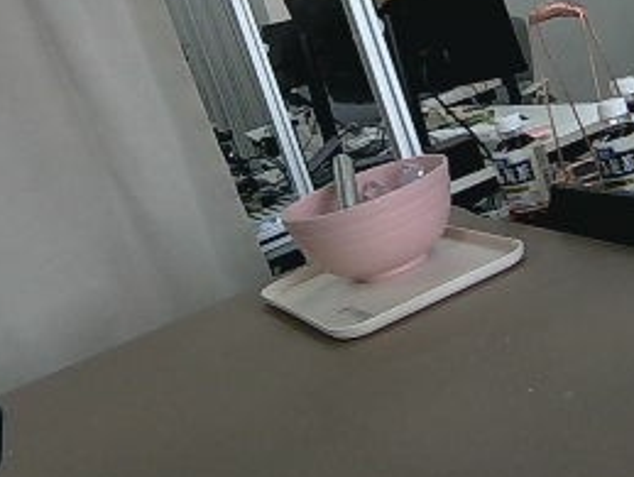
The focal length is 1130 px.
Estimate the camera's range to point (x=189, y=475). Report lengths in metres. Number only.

0.904

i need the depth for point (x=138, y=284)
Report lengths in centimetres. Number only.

196.4

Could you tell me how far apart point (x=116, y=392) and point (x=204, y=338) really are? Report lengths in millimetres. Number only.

129

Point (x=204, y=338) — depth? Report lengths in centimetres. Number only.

128.6

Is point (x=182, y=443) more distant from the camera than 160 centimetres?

no

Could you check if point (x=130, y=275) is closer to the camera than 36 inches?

no

